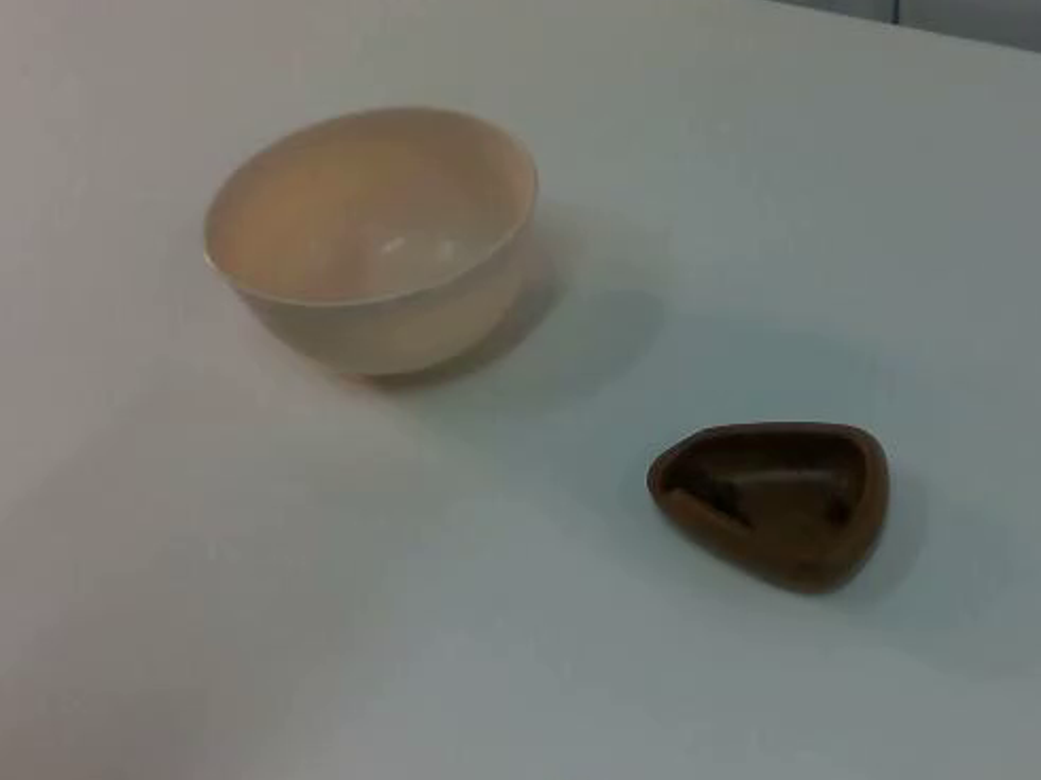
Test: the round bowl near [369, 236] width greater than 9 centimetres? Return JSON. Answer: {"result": true}
